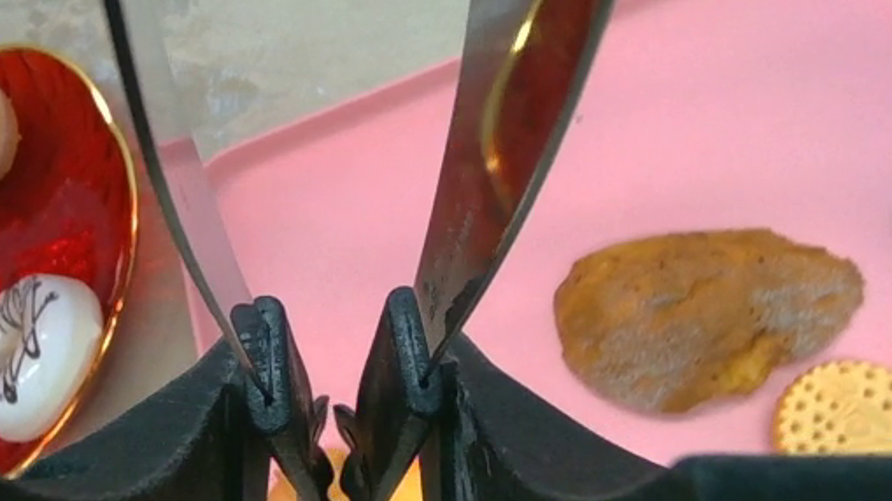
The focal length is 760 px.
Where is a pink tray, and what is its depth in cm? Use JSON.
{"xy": [799, 104], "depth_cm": 28.4}
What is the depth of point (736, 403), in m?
0.253
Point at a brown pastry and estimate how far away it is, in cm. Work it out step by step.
Pixel: (696, 309)
Edges: (562, 345), (863, 285)
Size in pixels = sqrt((863 - 562)**2 + (345 - 285)**2) = 307 px
True size ~ 10.0 cm
Depth = focal length * true size / size in pixels = 760 * 10.0 / 307 = 24.8 cm
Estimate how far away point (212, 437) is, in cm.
8.6
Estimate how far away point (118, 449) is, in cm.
7.9
